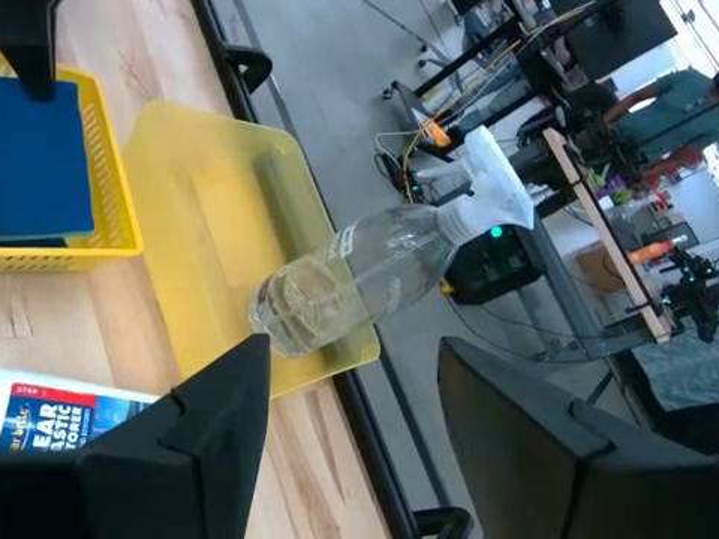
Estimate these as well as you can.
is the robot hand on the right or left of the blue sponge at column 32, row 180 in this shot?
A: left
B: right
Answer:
B
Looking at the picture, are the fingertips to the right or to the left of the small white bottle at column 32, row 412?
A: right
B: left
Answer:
A
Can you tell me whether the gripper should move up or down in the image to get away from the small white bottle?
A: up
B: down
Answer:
A
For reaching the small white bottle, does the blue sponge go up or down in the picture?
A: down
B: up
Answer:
A
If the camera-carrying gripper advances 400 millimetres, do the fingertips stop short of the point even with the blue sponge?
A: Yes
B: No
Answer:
B
